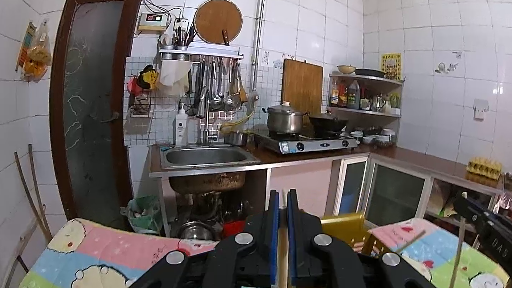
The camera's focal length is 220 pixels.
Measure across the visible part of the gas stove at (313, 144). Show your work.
Real size ~ 76.8 cm
Edges: (255, 143), (357, 145)
Size in pixels = sqrt((357 - 255)**2 + (145 - 143)**2) = 102 px
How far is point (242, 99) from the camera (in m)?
1.55
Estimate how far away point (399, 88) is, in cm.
194.2
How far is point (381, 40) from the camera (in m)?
2.05
